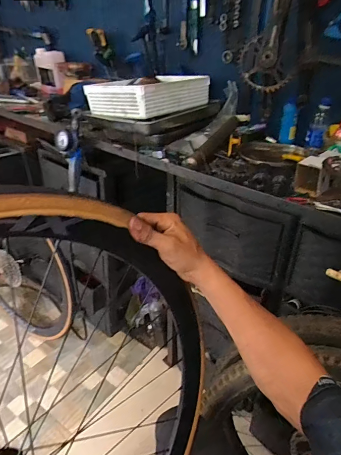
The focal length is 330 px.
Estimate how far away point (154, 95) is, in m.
0.980
